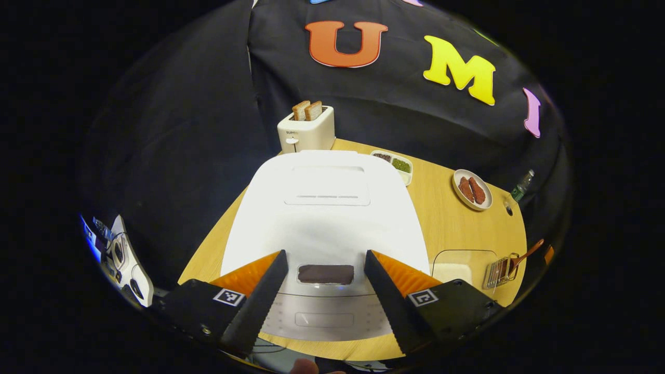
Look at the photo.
whether the surface at <417, 251> is farther from the viewer than the surface at <393, 118>
Write 1 for yes and 0 for no.
0
Which has more distance from the camera: the surface at <386, 147> or the surface at <366, 262>?
surface at <386, 147>
Is the surface at <211, 177> more remote from the camera than the dark rectangular button panel seen at <326, 274>? Write 1 for yes and 0 for no.
1
I'd like to know how much farther the surface at <227, 175> is than the surface at <364, 224> from where the camera is. (Unit: inches) Digits only.
19.0
Distance between the dark rectangular button panel seen at <326, 274> and the surface at <417, 251> please
(Unit: inches) Digits only.
3.9
How far would I have to move to get from the surface at <227, 175> to the surface at <211, 177> in a straight line in inches? Digits only.
3.4
